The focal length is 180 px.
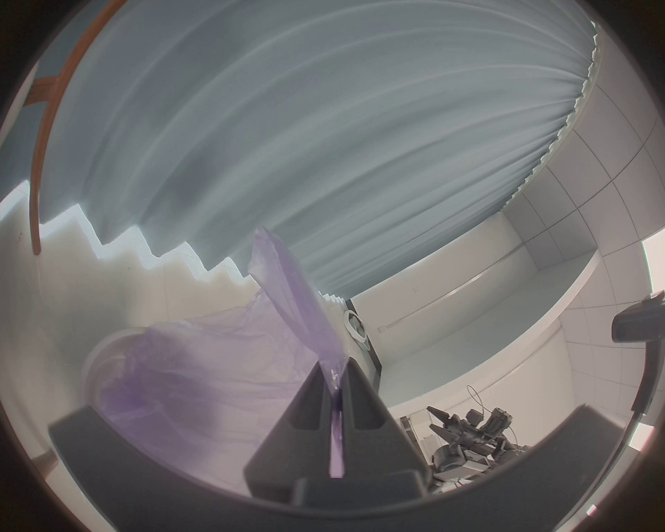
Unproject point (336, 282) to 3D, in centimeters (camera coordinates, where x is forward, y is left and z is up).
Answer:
(145.6, -3.4, -13.3)

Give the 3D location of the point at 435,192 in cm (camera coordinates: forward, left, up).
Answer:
(82.9, -55.1, 39.3)

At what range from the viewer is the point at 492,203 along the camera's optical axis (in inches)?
55.28

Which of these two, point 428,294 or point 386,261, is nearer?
point 386,261

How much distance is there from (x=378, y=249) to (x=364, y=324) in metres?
1.41

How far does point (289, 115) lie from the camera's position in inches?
11.08

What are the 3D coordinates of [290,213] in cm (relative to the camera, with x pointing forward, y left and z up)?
(51.4, 12.2, 15.6)

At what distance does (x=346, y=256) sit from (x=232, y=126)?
890 millimetres

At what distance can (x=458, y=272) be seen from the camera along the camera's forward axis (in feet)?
6.66

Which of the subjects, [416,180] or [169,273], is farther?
[416,180]

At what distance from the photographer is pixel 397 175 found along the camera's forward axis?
625mm

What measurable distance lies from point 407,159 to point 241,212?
620 millimetres

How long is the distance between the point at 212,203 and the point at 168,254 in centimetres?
29.9

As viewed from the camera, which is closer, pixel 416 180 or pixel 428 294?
pixel 416 180

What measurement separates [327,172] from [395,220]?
59.6cm

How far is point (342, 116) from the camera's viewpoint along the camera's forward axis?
0.38 metres

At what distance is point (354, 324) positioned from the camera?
2064 millimetres

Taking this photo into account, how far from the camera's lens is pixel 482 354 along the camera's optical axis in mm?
1164

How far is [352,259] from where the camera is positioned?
3.885ft

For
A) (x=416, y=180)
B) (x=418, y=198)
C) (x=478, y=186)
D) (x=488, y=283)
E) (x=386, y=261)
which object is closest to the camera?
(x=416, y=180)

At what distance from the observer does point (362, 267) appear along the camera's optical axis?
1.40 m

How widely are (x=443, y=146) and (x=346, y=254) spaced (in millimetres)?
747

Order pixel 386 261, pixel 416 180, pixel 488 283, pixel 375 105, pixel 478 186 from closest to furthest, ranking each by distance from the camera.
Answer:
pixel 375 105
pixel 416 180
pixel 478 186
pixel 386 261
pixel 488 283
